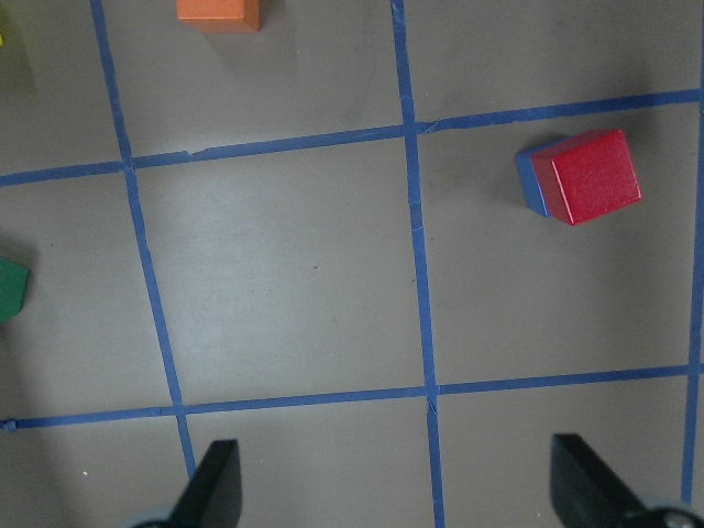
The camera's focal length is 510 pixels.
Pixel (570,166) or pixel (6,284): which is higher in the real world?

Pixel (570,166).

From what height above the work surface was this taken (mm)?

443mm.

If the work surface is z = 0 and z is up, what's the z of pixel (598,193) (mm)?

95mm.

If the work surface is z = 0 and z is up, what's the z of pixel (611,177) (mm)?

95mm.

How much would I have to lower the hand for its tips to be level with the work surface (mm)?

301mm.

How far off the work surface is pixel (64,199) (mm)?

0mm.

